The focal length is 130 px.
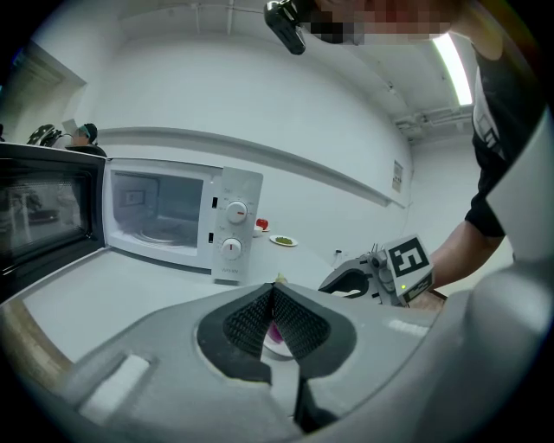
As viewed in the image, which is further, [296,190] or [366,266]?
[296,190]

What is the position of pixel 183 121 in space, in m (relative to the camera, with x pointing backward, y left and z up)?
(-0.919, 0.854, 0.925)

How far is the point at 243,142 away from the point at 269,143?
0.841 feet

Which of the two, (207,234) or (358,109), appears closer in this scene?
(207,234)

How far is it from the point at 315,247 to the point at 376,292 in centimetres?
164.6

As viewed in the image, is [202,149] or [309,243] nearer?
[202,149]

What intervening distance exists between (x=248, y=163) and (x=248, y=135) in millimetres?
288

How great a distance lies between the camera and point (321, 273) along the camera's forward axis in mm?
417

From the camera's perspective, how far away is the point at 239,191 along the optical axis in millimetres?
242

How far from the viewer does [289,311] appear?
0.076m

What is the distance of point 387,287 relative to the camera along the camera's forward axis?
0.154 metres

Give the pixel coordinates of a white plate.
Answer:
(279, 348)

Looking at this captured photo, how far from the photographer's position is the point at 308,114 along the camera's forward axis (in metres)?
1.228

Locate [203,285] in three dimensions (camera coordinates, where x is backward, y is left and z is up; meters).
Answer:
(-0.254, 0.158, -0.150)

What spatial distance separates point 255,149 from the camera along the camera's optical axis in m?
1.270

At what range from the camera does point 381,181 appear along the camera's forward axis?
1753mm

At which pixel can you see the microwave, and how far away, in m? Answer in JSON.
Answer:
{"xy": [173, 216], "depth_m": 0.483}

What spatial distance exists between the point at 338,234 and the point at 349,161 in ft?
3.419

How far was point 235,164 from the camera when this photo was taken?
125.8 centimetres
